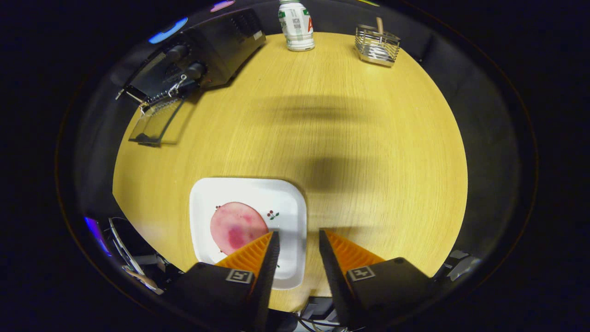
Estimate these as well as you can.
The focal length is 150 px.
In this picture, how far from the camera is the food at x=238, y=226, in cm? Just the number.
16.0
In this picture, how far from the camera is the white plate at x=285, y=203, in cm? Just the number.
15.8
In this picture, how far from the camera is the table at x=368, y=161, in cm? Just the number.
14.9
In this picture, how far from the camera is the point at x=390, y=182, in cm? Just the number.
14.0
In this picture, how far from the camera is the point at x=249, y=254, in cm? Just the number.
9.5
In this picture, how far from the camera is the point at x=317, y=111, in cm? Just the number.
17.3
